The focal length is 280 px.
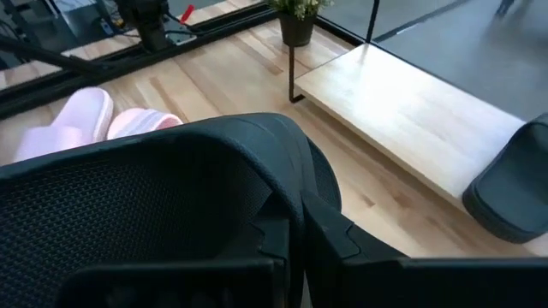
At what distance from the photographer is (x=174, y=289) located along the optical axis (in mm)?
34

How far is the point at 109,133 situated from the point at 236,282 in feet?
1.575

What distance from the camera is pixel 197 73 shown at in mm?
584

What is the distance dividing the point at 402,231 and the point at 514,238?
4.26 inches

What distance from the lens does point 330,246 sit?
0.064 metres

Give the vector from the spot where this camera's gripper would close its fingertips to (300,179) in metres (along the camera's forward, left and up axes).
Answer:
(0.010, -0.002, 0.007)

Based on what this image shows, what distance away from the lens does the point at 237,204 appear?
13.6 cm

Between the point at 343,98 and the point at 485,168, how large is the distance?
0.212 m

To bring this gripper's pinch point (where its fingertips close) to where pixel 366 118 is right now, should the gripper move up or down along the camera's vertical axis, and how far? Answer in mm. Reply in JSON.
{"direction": "up", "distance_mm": 69}

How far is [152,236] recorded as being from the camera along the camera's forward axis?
12.5 cm

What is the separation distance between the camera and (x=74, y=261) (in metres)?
0.111

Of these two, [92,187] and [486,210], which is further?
[486,210]

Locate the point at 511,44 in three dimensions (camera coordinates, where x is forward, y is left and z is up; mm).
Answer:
(2153, -1877, 846)

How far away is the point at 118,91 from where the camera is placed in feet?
1.818

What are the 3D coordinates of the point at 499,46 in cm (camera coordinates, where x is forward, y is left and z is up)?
(213.8, -177.1, 82.1)

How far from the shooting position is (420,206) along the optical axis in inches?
14.58

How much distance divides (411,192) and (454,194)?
61 mm

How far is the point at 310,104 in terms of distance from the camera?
0.507 meters

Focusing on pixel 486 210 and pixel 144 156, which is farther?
pixel 486 210

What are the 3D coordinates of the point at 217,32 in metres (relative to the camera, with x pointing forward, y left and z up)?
(0.662, 0.130, 0.287)

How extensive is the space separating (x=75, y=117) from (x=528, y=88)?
8.093 feet

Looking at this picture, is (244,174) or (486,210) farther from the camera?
(486,210)

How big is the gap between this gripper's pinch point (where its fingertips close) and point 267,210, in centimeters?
2.7

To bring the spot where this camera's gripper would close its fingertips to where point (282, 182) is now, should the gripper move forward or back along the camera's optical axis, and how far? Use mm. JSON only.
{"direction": "back", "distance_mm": 22}

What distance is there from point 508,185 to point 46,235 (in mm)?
395

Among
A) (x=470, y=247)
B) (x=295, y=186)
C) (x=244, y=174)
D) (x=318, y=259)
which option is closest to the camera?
(x=318, y=259)

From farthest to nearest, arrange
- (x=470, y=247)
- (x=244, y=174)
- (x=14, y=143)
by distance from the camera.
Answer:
1. (x=14, y=143)
2. (x=470, y=247)
3. (x=244, y=174)
